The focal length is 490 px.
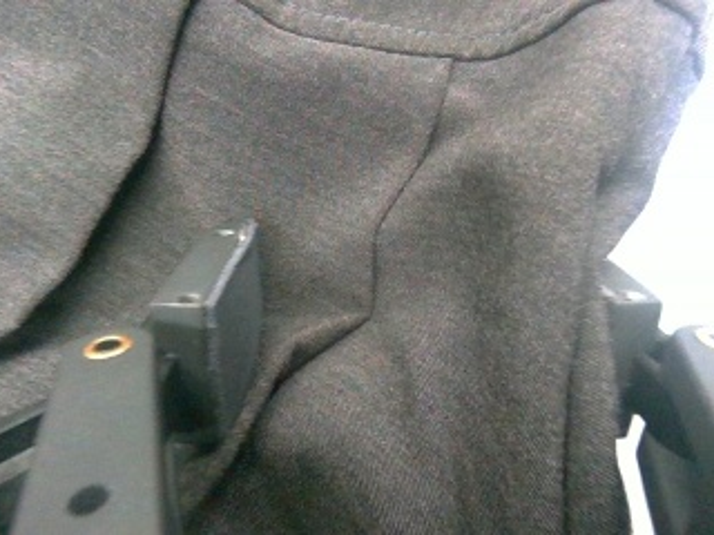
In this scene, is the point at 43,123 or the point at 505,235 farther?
the point at 43,123

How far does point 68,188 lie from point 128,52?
4.6 centimetres

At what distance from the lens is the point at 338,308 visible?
11.9cm

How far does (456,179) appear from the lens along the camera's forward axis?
0.327 ft

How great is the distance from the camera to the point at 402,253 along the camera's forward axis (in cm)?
11.0

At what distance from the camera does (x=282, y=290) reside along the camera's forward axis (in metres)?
0.125

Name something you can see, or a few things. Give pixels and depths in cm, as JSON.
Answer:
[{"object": "fabric", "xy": [413, 168], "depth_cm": 12.2}]

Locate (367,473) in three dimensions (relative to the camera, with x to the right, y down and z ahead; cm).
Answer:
(0.2, 3.5, 8.3)

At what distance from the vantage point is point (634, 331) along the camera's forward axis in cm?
8.1

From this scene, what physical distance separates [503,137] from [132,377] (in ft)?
0.258

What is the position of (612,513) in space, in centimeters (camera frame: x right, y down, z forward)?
(3.7, 3.6, 7.1)

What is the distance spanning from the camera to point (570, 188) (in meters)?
0.087

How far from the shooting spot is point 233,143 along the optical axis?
0.450ft

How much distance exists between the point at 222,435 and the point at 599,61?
0.100 meters

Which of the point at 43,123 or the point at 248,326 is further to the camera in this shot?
the point at 43,123

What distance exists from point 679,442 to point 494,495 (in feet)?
0.094

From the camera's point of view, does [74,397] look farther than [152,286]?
No

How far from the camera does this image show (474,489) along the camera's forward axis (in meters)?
0.081
